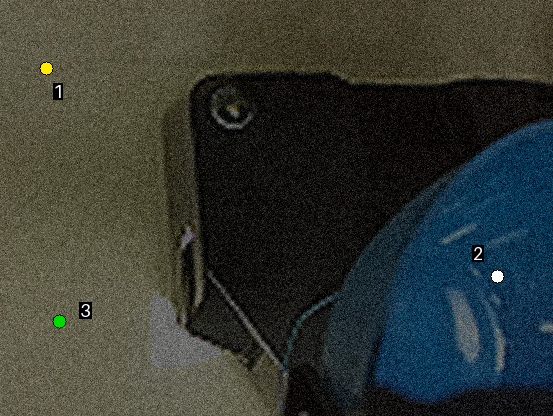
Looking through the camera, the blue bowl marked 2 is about 180 millimeters away.
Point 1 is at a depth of 726 millimeters.
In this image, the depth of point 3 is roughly 683 millimeters.
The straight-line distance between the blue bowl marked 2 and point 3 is 713 millimeters.
